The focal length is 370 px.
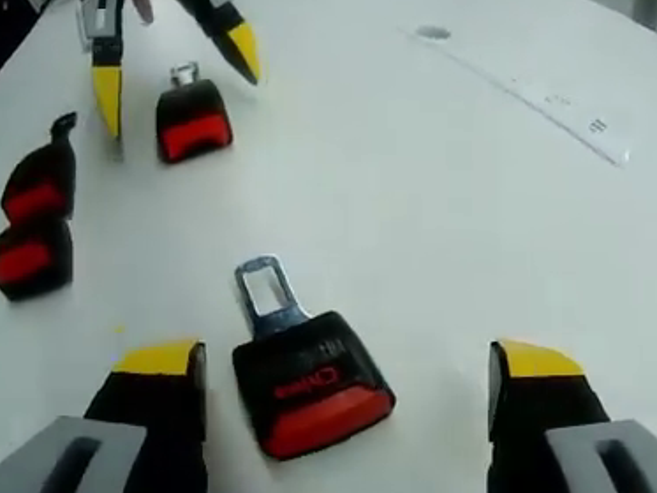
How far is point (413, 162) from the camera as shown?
23.2cm

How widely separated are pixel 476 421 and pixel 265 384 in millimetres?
85

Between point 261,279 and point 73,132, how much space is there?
25.2 centimetres

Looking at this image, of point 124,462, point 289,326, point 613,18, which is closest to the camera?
point 124,462

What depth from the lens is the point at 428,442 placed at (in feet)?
0.424

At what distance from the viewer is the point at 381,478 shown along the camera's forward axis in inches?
4.80

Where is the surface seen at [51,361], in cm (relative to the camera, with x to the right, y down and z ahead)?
(-14.0, 6.6, 14.7)

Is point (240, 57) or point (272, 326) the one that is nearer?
point (272, 326)

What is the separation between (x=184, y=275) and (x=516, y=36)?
485 millimetres

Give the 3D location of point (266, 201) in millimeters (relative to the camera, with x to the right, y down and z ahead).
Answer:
(-36, -26, 214)

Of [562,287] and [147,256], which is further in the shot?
[147,256]

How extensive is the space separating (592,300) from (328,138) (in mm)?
198

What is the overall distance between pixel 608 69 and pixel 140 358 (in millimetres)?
558

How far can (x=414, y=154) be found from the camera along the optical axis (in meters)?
0.238

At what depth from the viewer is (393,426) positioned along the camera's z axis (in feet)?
0.442

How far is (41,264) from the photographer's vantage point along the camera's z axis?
0.160m

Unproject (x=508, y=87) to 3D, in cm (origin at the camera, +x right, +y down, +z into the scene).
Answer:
(17.1, -14.5, 29.9)

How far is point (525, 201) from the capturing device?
0.207 m

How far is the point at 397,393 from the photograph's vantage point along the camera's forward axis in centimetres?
14.4

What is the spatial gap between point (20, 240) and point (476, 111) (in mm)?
334

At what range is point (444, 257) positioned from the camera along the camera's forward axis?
7.29 inches

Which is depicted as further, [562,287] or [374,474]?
[562,287]

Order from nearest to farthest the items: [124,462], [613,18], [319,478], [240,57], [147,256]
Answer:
1. [124,462]
2. [319,478]
3. [147,256]
4. [240,57]
5. [613,18]
